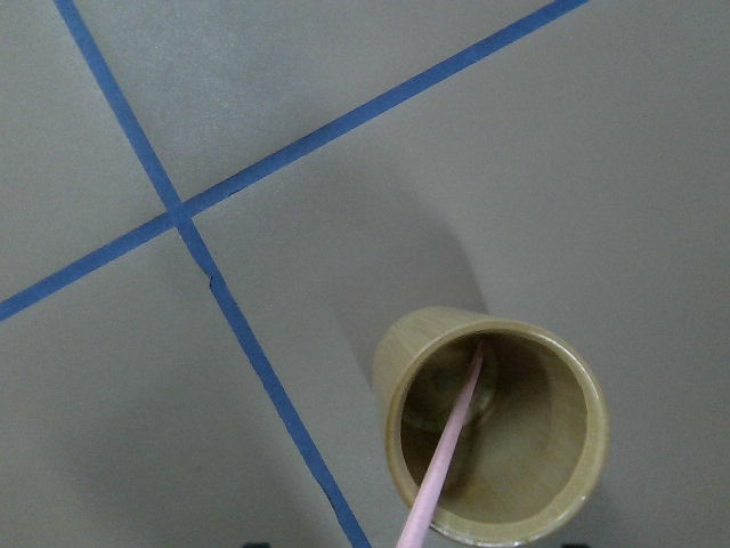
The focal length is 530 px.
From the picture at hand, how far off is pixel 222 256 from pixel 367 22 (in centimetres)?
16.6

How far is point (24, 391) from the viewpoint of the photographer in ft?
1.016

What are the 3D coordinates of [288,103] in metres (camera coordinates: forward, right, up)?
(0.316, -0.047, 0.101)

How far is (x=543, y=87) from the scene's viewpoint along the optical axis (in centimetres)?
32.1

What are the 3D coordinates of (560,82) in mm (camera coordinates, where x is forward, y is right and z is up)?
(322, 118, 116)

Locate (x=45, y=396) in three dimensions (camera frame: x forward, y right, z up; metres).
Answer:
(0.310, -0.189, -0.073)

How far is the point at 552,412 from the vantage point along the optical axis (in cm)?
22.8

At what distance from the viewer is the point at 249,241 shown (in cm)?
31.5

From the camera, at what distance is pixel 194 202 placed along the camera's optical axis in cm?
31.4

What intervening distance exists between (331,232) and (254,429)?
12.6 centimetres

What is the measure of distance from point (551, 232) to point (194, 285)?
0.217 metres

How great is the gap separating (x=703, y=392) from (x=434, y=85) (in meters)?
0.250

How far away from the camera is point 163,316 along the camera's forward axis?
1.026ft

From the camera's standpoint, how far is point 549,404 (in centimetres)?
23.2

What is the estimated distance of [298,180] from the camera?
316mm

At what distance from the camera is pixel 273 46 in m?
0.317

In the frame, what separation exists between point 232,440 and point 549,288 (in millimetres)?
211

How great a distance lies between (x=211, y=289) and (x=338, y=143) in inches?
4.55
